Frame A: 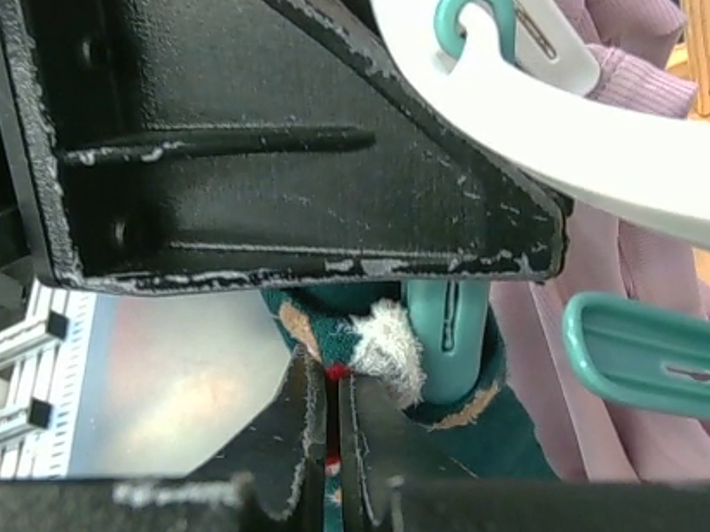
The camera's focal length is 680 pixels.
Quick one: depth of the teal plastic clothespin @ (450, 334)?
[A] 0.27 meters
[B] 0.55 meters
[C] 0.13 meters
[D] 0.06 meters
[C] 0.13 meters
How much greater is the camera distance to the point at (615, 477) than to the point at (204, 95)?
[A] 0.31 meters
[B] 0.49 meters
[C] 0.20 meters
[C] 0.20 meters
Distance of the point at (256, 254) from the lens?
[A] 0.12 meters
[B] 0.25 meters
[A] 0.12 meters
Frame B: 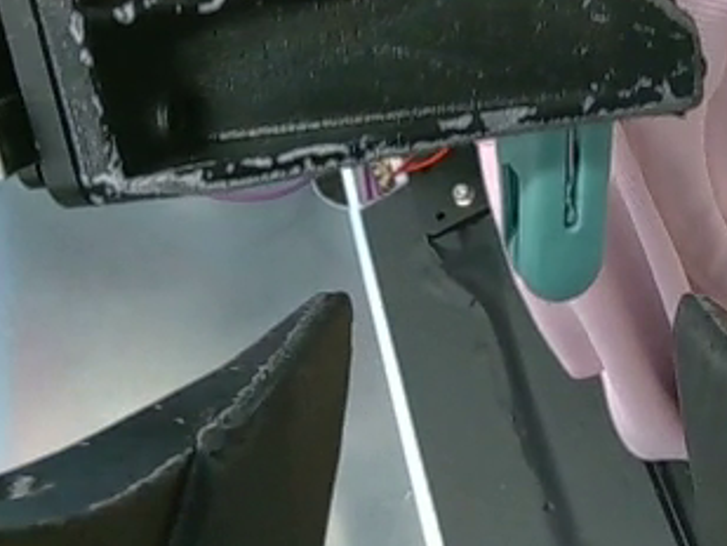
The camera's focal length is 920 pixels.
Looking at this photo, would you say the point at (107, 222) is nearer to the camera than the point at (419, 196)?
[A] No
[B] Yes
[A] No
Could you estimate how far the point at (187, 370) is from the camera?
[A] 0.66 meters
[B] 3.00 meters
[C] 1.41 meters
[A] 0.66 meters
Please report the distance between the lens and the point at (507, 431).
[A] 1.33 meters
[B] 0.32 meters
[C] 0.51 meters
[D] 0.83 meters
[C] 0.51 meters
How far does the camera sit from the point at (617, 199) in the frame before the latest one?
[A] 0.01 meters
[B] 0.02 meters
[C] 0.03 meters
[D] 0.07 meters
[D] 0.07 meters
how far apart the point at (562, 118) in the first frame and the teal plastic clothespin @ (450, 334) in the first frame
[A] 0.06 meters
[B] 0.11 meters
[A] 0.06 meters
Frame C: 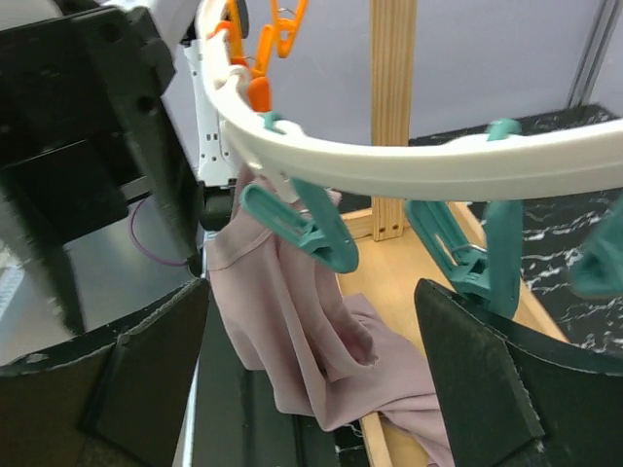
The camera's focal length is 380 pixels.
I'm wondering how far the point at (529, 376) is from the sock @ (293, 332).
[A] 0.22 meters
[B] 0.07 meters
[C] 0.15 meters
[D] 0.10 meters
[A] 0.22 meters
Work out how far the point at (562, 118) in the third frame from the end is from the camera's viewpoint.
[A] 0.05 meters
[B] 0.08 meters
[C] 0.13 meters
[B] 0.08 meters
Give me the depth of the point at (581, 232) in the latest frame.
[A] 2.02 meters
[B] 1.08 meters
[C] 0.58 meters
[C] 0.58 meters
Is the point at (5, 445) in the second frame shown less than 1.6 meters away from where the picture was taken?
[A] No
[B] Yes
[B] Yes
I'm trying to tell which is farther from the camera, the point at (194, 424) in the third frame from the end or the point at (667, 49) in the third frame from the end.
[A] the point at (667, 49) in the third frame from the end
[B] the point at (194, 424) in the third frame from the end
[B] the point at (194, 424) in the third frame from the end
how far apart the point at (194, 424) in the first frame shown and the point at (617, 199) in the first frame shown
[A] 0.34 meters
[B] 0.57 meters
[B] 0.57 meters
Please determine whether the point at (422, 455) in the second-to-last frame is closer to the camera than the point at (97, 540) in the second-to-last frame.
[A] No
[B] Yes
[A] No
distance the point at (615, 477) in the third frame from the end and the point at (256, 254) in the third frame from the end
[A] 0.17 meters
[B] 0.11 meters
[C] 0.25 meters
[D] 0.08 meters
[C] 0.25 meters
